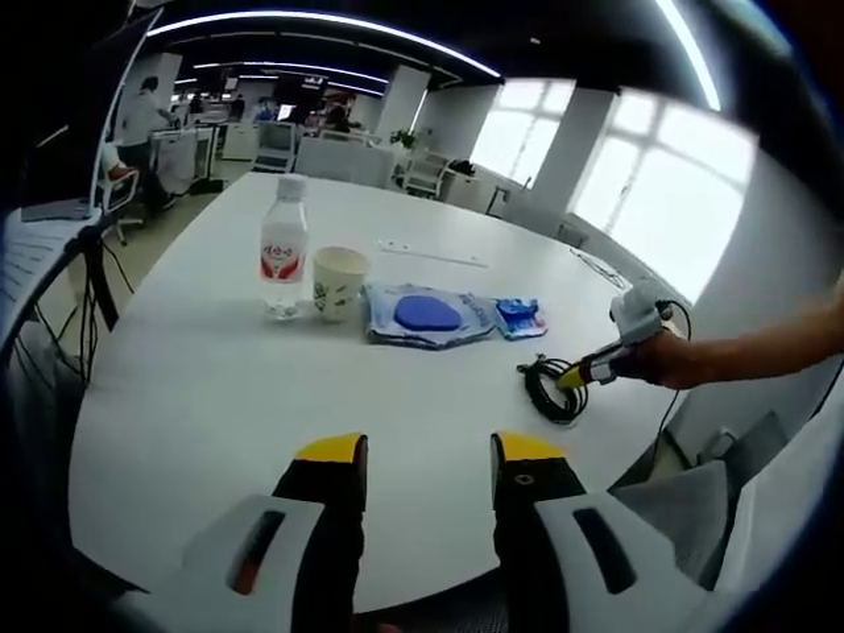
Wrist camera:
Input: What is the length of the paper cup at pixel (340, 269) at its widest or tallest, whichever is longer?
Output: About 97 mm.
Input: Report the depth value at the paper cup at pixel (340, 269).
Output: About 326 mm.
